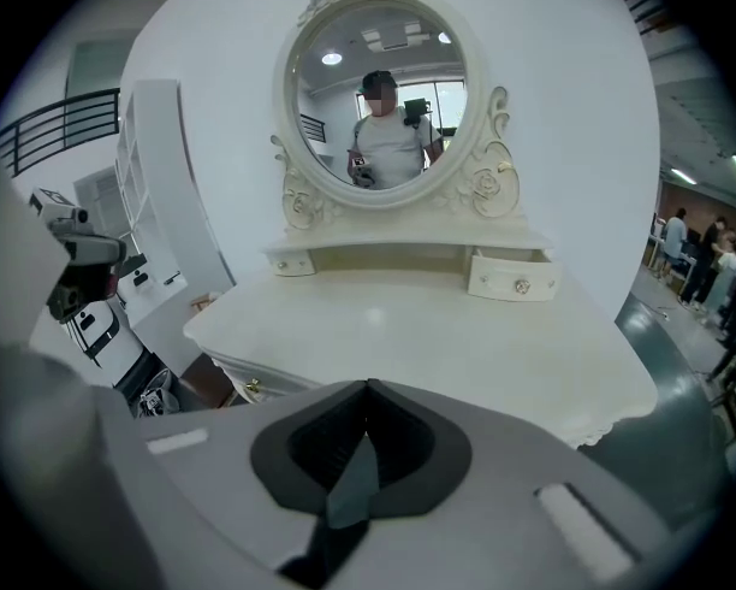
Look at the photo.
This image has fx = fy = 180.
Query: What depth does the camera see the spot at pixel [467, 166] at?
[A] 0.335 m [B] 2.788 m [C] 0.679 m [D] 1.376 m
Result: [A]
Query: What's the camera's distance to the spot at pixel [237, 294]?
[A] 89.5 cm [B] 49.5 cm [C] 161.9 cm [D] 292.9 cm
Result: [B]
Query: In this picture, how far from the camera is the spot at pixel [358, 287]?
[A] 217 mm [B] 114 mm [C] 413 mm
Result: [C]
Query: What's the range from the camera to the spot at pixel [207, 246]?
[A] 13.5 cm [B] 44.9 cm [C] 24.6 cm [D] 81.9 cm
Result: [D]
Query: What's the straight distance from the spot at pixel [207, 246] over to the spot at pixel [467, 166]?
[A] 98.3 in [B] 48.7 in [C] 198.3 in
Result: [B]
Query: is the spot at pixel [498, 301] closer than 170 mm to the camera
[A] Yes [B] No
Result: [B]
